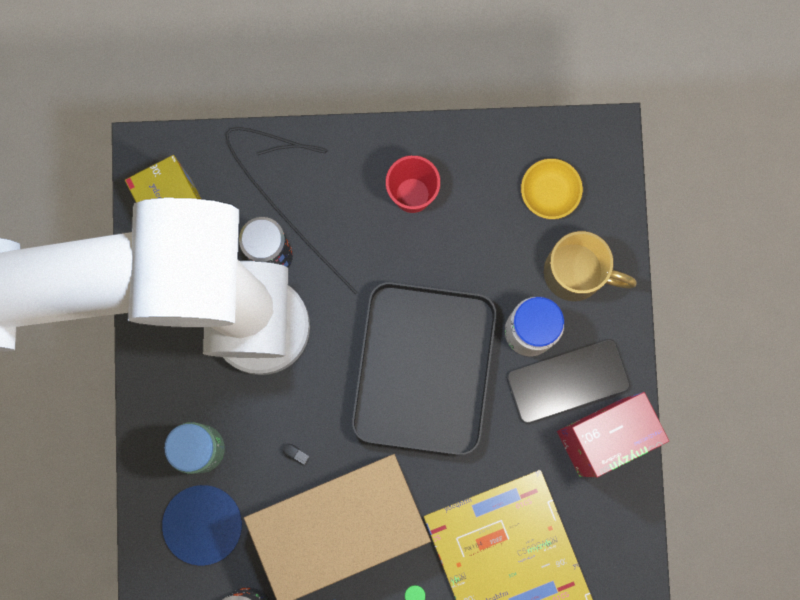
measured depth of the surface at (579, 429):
156 cm.
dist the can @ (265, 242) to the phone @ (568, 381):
42 cm.
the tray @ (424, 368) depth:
173 cm.
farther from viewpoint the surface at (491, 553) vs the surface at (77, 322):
The surface at (77, 322).
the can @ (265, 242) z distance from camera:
161 cm.
